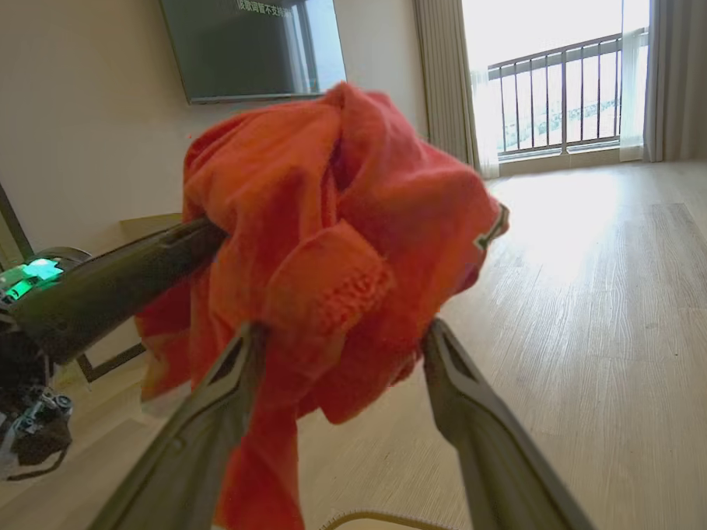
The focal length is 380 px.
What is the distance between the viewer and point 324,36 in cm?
208.4

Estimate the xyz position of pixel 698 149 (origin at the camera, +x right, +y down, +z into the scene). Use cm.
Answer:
(232.2, -77.8, 260.7)

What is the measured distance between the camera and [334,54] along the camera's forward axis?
7.096 ft

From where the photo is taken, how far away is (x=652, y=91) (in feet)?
8.66

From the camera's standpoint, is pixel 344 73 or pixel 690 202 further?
pixel 344 73

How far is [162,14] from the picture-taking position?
140.5cm

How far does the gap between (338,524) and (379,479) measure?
0.25m

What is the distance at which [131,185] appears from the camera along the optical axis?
53.37 inches

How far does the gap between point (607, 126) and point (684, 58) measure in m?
0.59

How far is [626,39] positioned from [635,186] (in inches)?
50.06

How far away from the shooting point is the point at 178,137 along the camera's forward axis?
149.1 centimetres

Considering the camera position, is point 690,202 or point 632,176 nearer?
point 690,202

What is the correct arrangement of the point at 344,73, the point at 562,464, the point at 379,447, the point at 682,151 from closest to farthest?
1. the point at 562,464
2. the point at 379,447
3. the point at 344,73
4. the point at 682,151

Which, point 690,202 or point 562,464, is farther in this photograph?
point 690,202

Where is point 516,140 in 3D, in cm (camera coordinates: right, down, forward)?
(136.8, -104.9, 330.2)

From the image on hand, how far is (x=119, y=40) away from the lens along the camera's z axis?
1.28 meters

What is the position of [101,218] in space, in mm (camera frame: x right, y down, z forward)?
(-857, -157, 1280)

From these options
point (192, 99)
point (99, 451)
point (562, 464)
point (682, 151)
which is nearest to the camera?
point (562, 464)

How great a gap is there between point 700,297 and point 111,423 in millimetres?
1643

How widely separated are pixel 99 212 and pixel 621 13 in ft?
11.35

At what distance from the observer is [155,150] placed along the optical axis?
1.42 metres

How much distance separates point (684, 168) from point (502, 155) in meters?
1.29

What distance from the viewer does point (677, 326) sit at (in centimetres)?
96.3
